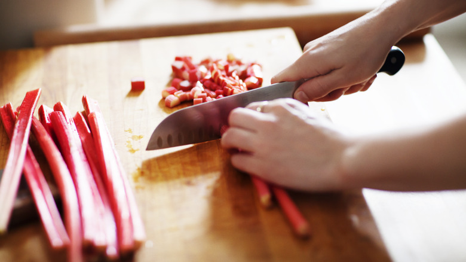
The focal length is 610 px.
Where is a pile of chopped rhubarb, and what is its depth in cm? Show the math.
Position in the image: (209, 79)
Edges: (162, 91), (261, 72)
Apparent size = sqrt((261 - 162)^2 + (91 - 72)^2) = 101 px
Real size: about 12.3 cm
Distance from the camera = focal length * real size / apparent size = 610 * 12.3 / 101 = 74.3 cm
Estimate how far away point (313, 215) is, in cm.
56.2
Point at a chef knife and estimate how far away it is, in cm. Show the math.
Position in the image: (221, 109)
Edges: (149, 139), (402, 53)
Apparent size = sqrt((402 - 149)^2 + (139 - 53)^2) = 267 px
Real size: about 28.2 cm
Distance from the camera = focal length * real size / apparent size = 610 * 28.2 / 267 = 64.4 cm
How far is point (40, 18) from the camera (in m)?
0.886
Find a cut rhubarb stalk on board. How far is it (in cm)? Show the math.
Position in the image: (123, 176)
Edges: (88, 97), (144, 240)
Apparent size = sqrt((144 - 88)^2 + (240 - 97)^2) = 154 px
Real size: about 14.7 cm
Distance from the camera = focal length * real size / apparent size = 610 * 14.7 / 154 = 58.2 cm
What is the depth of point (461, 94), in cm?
78.8
